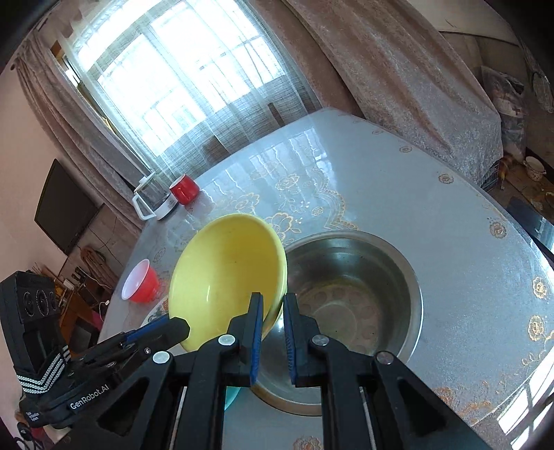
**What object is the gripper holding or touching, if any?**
A yellow bowl.

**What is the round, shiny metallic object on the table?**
A metal bowl.

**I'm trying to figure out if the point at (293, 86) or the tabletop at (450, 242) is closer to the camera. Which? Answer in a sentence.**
Out of the point at (293, 86) and the tabletop at (450, 242), closest to the camera is the tabletop at (450, 242).

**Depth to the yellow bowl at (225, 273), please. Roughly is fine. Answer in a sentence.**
By my estimate, the yellow bowl at (225, 273) is 0.19 m from the camera.

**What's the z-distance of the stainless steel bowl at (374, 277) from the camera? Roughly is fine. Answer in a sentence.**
The range from the camera to the stainless steel bowl at (374, 277) is 0.19 m.

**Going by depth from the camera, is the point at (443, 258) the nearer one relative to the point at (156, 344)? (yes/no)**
No

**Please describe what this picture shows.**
A black robotic gripper is positioned at a yellow bowl beside a metal bowl on a table with a patterned covering, with red cups and a curtained window in the background.

